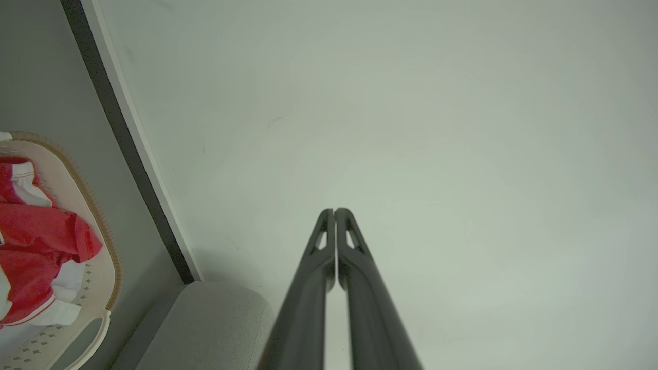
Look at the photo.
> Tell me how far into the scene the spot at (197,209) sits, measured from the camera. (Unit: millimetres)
Its depth is about 670 mm.
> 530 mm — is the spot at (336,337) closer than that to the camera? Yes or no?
no
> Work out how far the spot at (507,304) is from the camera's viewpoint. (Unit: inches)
Roughly 33.3 in.
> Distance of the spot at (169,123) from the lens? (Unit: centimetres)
The depth is 54.6 cm.
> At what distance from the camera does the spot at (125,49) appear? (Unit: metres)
Close to 0.467 m.
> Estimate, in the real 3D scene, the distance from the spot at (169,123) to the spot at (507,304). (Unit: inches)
Approximately 44.9 in.
